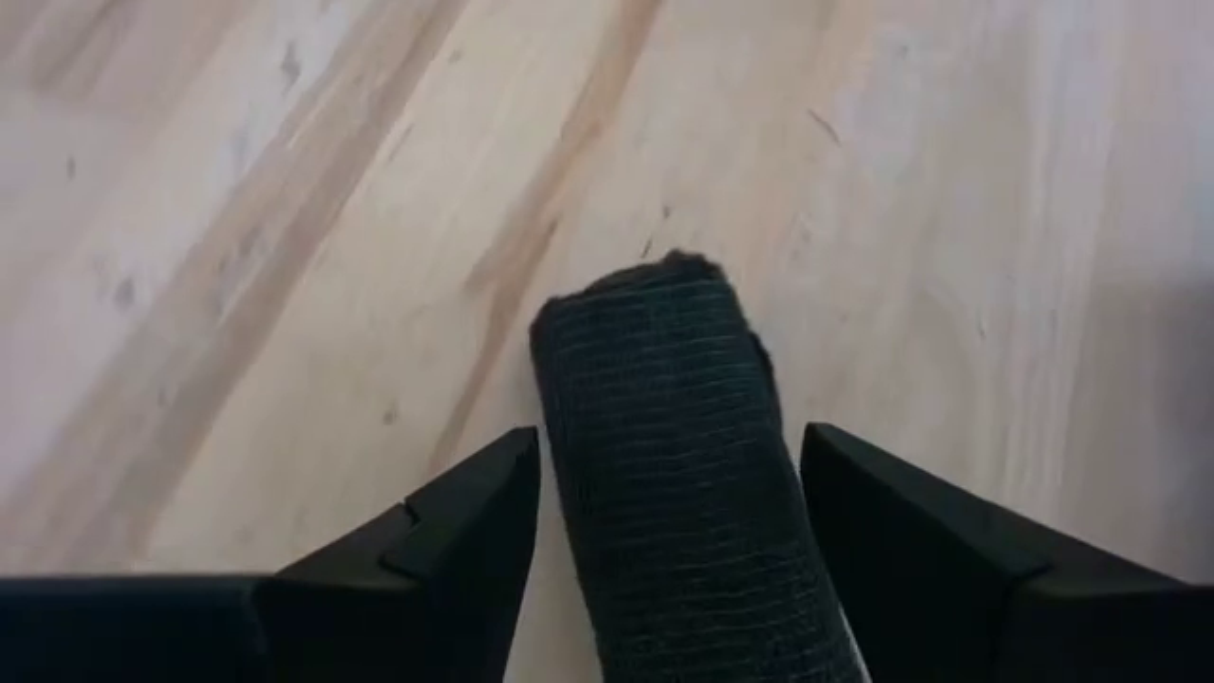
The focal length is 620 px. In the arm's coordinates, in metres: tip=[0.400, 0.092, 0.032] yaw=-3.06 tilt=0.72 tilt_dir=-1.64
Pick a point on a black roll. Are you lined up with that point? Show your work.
Black roll: pixel (674, 475)
Spot straight below the gripper: (668, 447)
Offset right in the picture ~ 0.000 m
Offset up in the picture ~ -0.006 m
Picture right, in the arm's axes = (cos(yaw), sin(yaw)) = (cos(-3.06), sin(-3.06)) = (-0.997, -0.082)
Picture up, in the arm's axes = (-sin(yaw), cos(yaw)) = (0.082, -0.997)
Move = offset right * picture right + offset up * picture up = 0.000 * (-0.997, -0.082) + (-0.006) * (0.082, -0.997) = (0.000, 0.006) m
New position = tip + move = (0.400, 0.092) + (0.000, 0.006) = (0.400, 0.098) m
Length of the move = sqrt(0.000**2 + 0.006**2) = 0.006 m
Lined up (within 0.02 m)? 0.006 < 0.02, so yes
